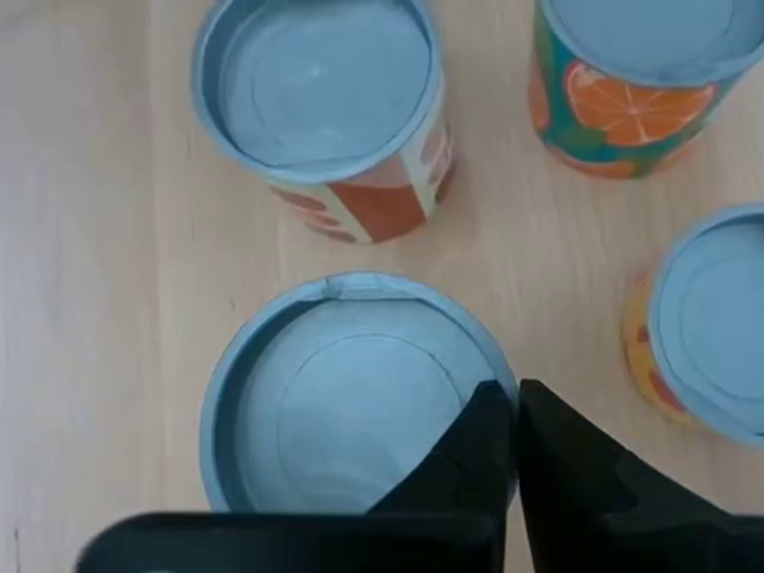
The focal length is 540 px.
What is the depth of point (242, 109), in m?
0.142
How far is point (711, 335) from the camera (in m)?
0.146
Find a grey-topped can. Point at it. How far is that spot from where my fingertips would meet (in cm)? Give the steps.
Where the fingertips would meet: pixel (507, 402), depth ≈ 11.0 cm
Grey-topped can: pixel (354, 367), depth ≈ 11.6 cm
Forward = object depth − fingertip depth = 11.6 − 11.0 = 0.6 cm
Right of the fingertips ≈ -3.2 cm
Down from the fingertips ≈ -0.6 cm
Distance = √(forward² + right² + down²) = √(0.6² + (-3.2)² + (-0.6)²) = 3.3 cm
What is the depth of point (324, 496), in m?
0.112
